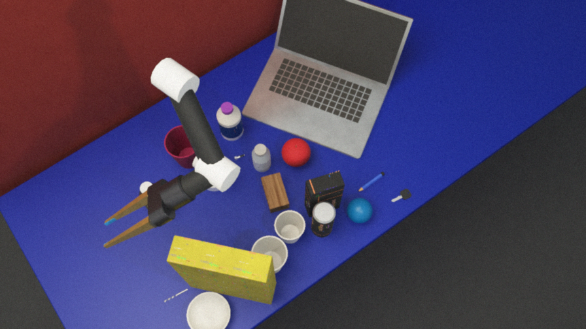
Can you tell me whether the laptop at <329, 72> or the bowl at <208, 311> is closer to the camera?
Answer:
the bowl
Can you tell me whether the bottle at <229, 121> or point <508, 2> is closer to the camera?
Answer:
the bottle at <229, 121>
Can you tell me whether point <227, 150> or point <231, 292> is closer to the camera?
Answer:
point <231, 292>
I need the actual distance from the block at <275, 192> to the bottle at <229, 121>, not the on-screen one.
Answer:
0.21m
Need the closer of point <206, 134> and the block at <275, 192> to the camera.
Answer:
point <206, 134>
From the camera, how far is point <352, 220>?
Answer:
1.41m
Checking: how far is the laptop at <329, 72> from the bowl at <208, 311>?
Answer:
0.72m
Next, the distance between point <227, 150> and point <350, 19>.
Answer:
0.47m
